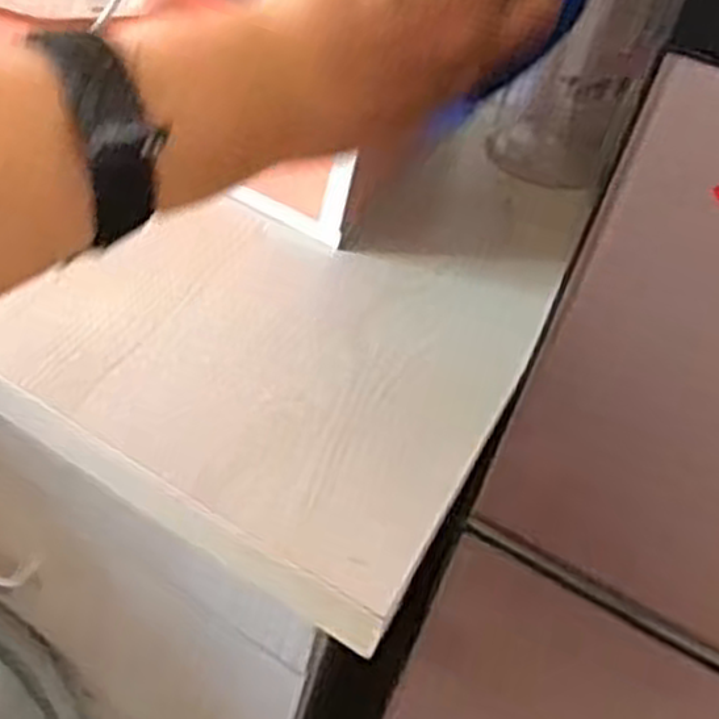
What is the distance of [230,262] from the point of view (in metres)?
0.470

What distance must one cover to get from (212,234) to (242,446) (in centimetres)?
13.0

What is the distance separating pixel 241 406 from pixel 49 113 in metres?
0.177

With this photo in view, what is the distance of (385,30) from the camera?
12.34 inches

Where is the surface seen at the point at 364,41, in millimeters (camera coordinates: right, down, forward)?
(2, -102, 311)

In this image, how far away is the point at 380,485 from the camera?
1.285 ft

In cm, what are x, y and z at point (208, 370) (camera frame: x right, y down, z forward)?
(-6.3, 0.4, 41.6)

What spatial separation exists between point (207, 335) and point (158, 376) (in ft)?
0.112

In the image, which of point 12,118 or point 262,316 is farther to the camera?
point 262,316

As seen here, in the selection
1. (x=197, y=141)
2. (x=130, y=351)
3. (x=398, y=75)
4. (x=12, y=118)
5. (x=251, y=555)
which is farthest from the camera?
(x=130, y=351)

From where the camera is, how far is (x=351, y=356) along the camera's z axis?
0.440 metres

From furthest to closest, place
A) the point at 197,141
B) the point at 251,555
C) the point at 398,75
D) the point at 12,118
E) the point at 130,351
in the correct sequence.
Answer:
1. the point at 130,351
2. the point at 251,555
3. the point at 398,75
4. the point at 197,141
5. the point at 12,118

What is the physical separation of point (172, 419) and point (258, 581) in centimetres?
6.7

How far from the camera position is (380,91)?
0.323m

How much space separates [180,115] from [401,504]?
0.175 metres

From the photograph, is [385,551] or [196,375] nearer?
[385,551]

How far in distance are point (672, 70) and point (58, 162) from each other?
15.4cm

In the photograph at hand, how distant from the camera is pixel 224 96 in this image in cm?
28.6

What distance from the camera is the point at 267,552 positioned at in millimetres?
368

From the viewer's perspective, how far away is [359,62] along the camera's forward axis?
1.027 ft

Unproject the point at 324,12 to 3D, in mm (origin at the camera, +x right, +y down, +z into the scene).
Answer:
(-10, -110, 305)

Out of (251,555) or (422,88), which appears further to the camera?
(251,555)

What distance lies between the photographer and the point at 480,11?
0.328m
